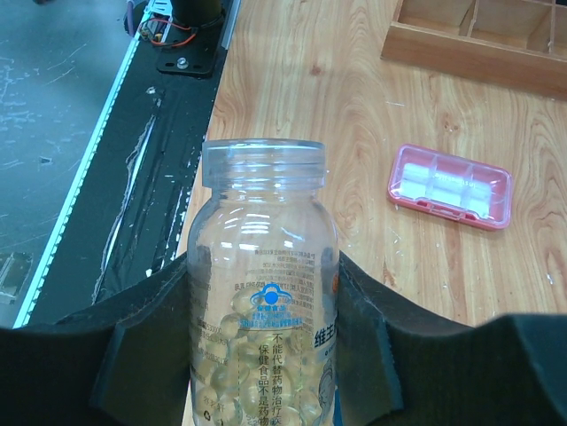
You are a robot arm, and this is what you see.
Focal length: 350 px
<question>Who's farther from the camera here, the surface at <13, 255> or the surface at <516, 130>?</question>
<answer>The surface at <516, 130>.</answer>
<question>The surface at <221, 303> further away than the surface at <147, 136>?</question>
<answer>No.</answer>
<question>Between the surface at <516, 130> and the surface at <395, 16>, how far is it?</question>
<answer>19.0 centimetres.</answer>
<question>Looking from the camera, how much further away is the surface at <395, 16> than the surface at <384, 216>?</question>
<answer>5.3 centimetres.</answer>
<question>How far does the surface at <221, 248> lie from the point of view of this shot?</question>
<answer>9.6 centimetres.</answer>
